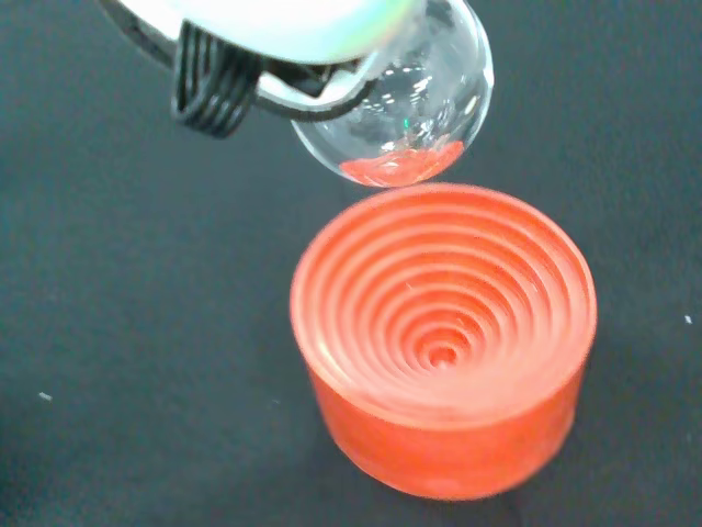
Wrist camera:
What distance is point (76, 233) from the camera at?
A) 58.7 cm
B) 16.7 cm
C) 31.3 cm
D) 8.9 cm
C)

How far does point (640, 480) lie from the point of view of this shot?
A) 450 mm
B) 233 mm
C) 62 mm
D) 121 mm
B)

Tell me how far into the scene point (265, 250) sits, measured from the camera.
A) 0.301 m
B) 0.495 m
A)

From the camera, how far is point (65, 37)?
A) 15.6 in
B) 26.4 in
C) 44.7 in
A)

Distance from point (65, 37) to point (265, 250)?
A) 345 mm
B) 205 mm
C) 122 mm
B)

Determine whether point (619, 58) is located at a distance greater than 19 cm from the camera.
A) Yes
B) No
A)

